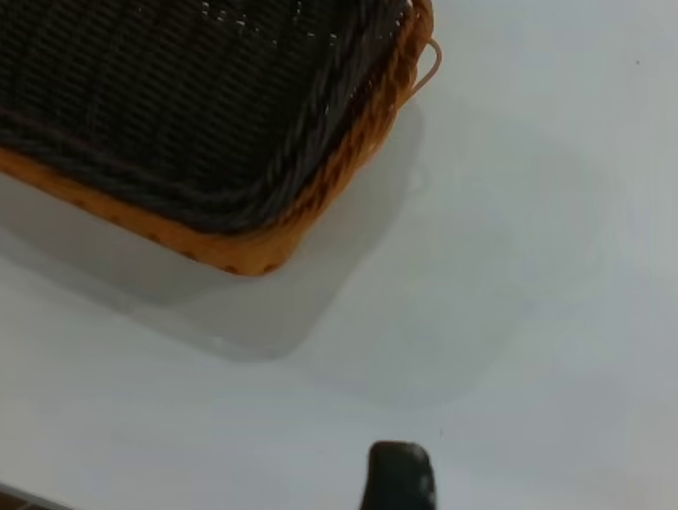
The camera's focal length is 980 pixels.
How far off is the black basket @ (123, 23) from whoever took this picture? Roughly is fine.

57 centimeters

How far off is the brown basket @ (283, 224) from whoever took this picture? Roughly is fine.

47 centimeters

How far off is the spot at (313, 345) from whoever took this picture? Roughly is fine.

52 centimeters

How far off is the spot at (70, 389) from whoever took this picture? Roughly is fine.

50 centimeters

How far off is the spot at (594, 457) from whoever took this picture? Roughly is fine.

49 centimeters

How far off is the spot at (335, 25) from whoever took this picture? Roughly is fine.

57 centimeters

